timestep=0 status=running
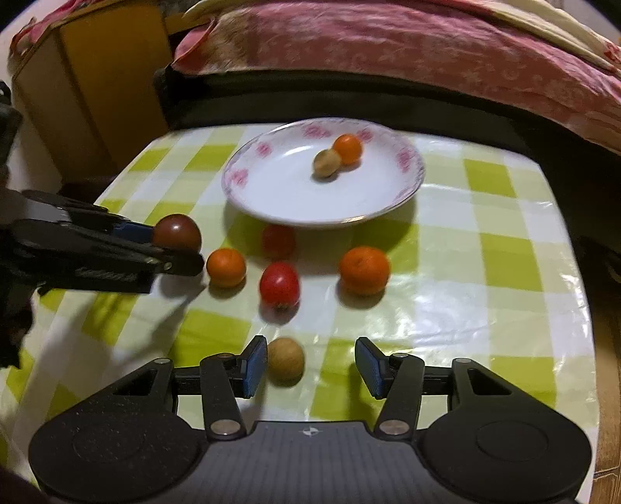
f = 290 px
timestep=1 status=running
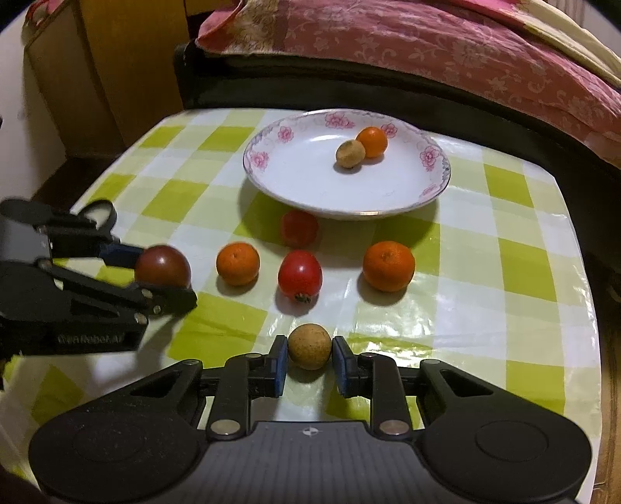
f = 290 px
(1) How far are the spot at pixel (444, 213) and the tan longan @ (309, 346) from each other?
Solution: Close to 0.176 meters.
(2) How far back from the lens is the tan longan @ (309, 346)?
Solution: It's 0.137 meters away.
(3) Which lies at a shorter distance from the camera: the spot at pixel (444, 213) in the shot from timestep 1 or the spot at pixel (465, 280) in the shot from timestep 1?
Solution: The spot at pixel (465, 280) in the shot from timestep 1 is nearer the lens.
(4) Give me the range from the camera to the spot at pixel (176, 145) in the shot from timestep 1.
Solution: The camera is 0.320 meters from the spot at pixel (176, 145) in the shot from timestep 1.
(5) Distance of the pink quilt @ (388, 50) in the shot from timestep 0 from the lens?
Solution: 0.250 meters, roughly.
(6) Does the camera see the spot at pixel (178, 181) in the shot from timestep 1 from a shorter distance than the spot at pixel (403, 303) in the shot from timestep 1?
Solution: No.
